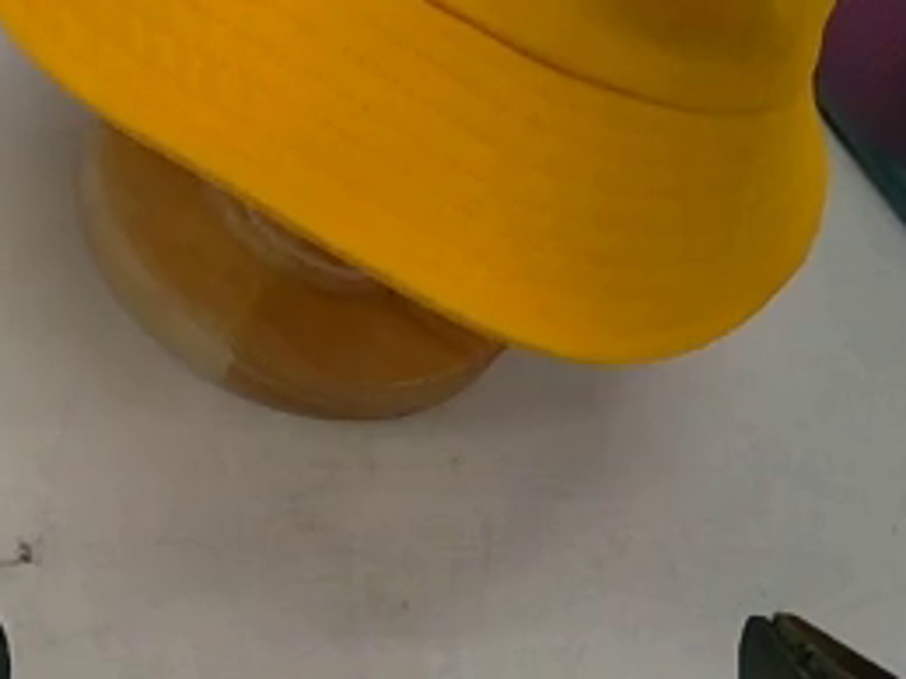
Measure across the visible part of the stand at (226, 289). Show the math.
Actual size ≈ 12.1 cm
Edges: (84, 210), (436, 405)
Size in pixels = √((436 − 84)² + (405 − 210)²) = 402 px
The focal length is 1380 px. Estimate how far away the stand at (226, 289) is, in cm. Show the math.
Distance from the camera = focal length × actual size ÷ size in pixels = 1380 × 12.1 ÷ 402 = 41.5 cm
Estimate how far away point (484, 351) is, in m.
0.435
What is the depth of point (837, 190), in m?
0.574
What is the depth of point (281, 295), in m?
0.407
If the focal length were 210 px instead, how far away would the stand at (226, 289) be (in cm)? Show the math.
Distance from the camera = focal length × actual size ÷ size in pixels = 210 × 12.1 ÷ 402 = 6.3 cm
